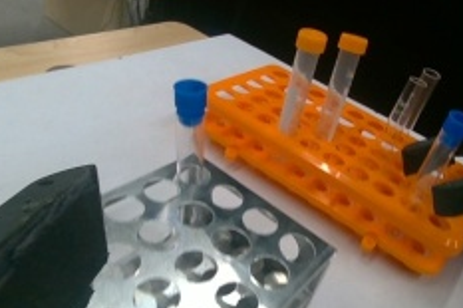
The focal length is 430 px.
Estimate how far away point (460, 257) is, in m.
0.360
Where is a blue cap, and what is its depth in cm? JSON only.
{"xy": [189, 88], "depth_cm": 20.6}
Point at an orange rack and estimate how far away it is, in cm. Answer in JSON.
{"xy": [342, 173], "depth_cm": 32.4}
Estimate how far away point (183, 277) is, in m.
0.183
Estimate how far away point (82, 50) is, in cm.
52.3
